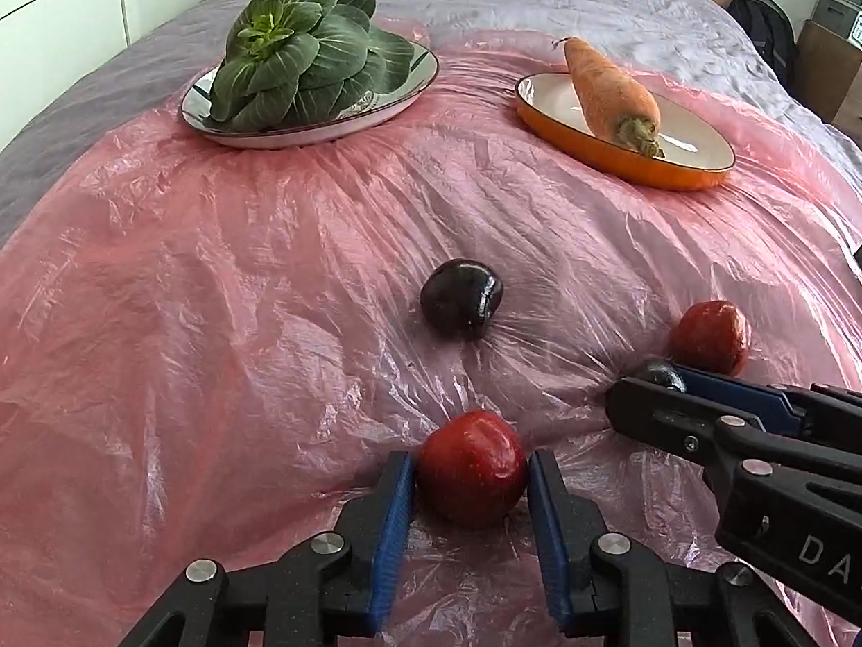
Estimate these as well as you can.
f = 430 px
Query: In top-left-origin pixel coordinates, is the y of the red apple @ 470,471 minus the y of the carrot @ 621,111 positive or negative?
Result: Positive
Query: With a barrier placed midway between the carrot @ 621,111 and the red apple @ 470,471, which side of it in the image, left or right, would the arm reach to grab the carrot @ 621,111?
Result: Right
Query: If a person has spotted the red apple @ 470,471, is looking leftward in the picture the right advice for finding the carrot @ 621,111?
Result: No
